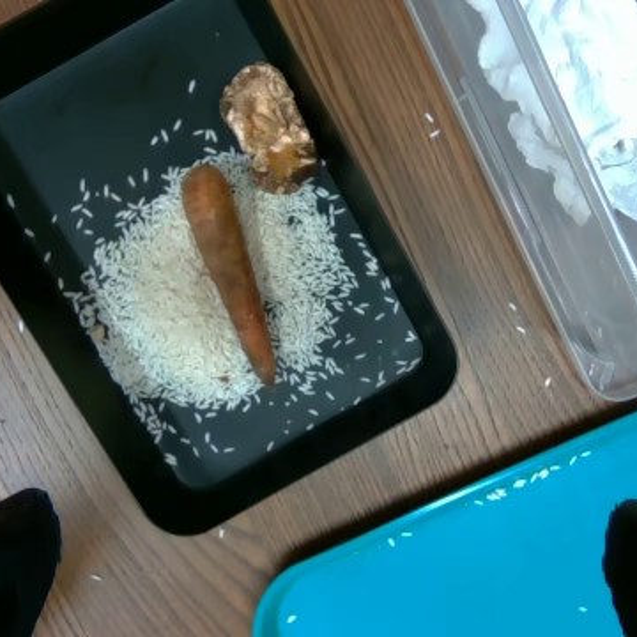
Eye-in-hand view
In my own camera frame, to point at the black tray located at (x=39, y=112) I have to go up.
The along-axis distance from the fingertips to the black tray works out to 10 inches.
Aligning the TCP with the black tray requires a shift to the left.
